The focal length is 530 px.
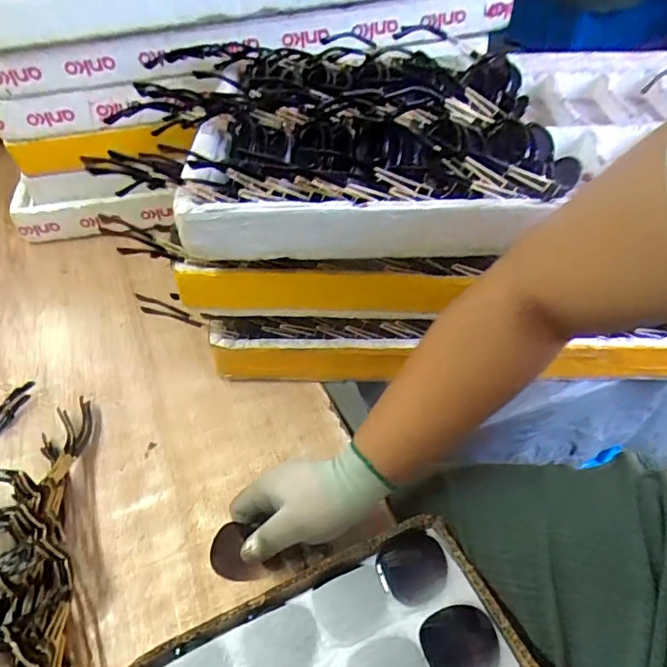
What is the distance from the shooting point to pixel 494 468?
53.0 cm

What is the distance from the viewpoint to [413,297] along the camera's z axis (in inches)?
21.32

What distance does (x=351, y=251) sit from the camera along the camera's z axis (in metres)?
0.486

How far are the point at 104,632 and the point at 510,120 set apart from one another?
2.113ft

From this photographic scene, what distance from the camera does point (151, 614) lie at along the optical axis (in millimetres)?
461

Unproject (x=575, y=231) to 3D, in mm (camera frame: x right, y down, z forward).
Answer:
(173, -73, 378)

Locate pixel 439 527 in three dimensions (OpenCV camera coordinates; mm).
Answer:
(94, 172, 471)

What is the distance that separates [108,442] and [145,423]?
4.3 cm

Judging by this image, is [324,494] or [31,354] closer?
[324,494]

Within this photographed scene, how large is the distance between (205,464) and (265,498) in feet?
0.414

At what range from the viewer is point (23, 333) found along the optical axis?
71.6 centimetres

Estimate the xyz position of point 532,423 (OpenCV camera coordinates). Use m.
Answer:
(0.240, 0.109, 0.638)

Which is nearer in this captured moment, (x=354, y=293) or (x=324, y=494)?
(x=324, y=494)

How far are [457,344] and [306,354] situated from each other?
0.709 feet

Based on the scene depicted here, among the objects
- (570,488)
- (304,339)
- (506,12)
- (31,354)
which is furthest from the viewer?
(506,12)

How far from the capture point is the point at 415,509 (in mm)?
515

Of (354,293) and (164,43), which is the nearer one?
(354,293)

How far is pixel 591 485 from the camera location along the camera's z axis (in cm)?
49.0

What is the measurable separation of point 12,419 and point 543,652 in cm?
58.8

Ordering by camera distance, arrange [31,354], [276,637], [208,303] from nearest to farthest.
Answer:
[276,637]
[208,303]
[31,354]

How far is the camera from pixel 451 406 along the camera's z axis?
442mm

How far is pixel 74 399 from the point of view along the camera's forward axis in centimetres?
63.0

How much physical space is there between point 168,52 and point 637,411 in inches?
31.27
